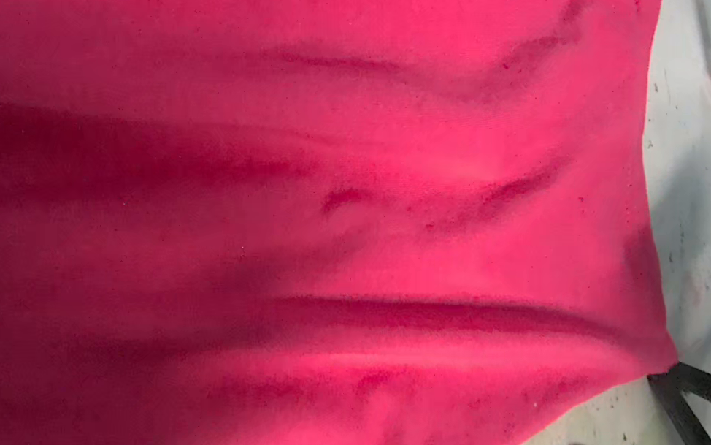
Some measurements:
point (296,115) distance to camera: 12 cm.
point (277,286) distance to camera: 13 cm.
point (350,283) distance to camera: 14 cm.
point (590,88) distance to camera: 22 cm.
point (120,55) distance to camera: 10 cm.
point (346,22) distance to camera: 14 cm.
